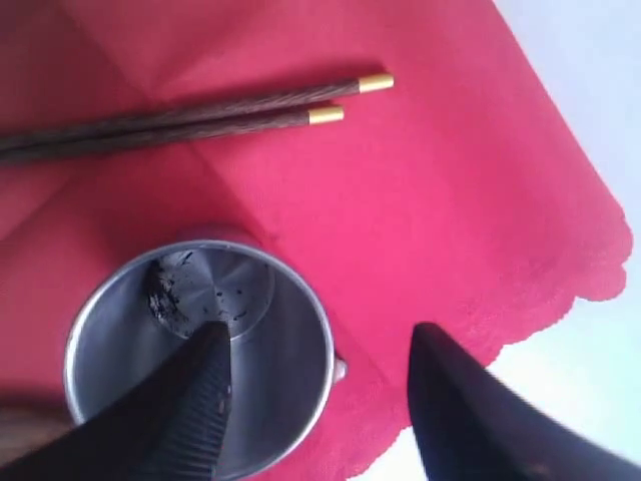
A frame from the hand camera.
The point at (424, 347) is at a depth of 0.105 m.
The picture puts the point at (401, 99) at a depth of 0.215 m.
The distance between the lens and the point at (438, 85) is 0.216 m.
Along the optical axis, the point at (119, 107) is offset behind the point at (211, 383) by 0.099 m.
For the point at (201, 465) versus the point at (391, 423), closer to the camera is the point at (201, 465).
